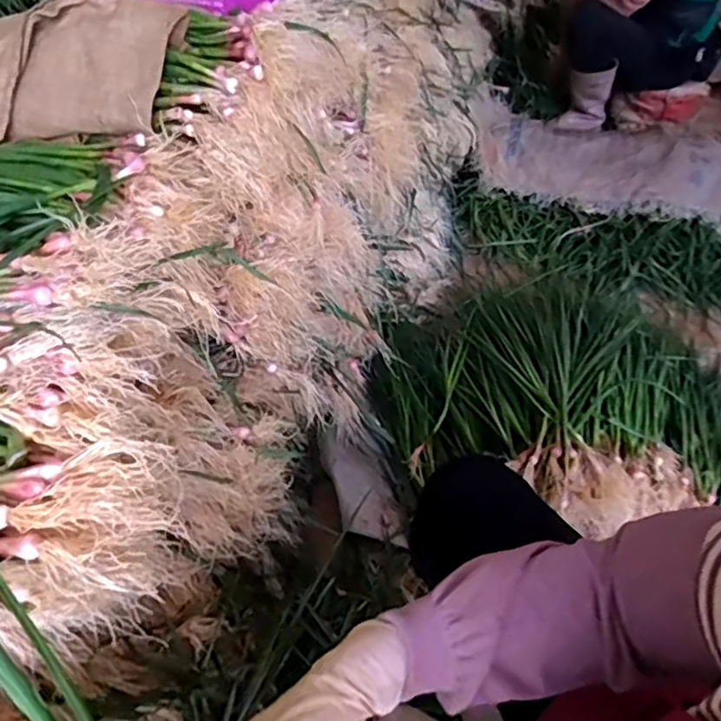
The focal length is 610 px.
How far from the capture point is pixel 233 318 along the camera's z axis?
2.222ft

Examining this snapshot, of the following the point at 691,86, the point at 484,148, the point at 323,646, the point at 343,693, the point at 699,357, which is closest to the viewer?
the point at 343,693

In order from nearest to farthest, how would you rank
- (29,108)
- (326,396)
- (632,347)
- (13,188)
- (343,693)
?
(343,693), (13,188), (29,108), (326,396), (632,347)

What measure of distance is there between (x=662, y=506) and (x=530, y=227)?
857 mm

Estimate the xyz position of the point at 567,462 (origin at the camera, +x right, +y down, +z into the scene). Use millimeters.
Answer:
(288, 139, 847)

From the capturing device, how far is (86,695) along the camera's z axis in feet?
1.73

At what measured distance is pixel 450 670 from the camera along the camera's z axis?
38.3cm

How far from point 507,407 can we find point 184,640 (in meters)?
0.56

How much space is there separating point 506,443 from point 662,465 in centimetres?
23.3

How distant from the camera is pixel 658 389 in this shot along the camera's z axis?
99.8cm

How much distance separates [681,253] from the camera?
4.861 ft

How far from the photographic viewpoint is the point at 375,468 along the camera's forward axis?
1.05 meters

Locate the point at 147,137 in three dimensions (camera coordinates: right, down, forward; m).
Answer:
(-0.233, -0.245, 0.655)

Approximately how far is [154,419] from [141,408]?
0.02 meters

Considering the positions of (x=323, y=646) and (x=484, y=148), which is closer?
(x=323, y=646)

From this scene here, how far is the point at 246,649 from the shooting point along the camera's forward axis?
31.26 inches

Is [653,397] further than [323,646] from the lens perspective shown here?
Yes

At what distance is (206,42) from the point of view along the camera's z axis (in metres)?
0.68

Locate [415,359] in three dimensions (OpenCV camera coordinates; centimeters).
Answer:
(10.3, -0.4, 113.6)

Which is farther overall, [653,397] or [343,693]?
[653,397]

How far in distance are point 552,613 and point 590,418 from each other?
1.895 feet

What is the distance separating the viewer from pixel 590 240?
1487 mm

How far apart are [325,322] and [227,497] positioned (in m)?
0.33
